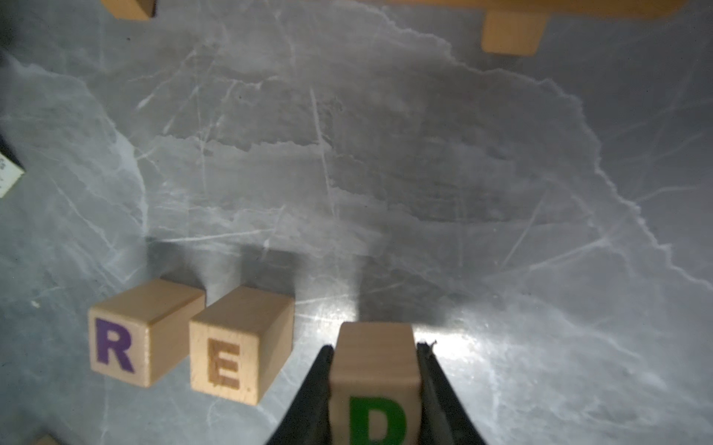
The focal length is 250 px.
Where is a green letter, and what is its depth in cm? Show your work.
Pixel: (362, 405)
Endpoints: (350, 420), (406, 420)
Span in the image = 406 - 350 = 56 px
Actual span ≈ 1.7 cm
Depth = focal length × actual span / span in the image = 250 × 1.7 / 56 = 7.6 cm
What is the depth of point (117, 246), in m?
0.130
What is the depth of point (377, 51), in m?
0.098
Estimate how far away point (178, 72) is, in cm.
11.1
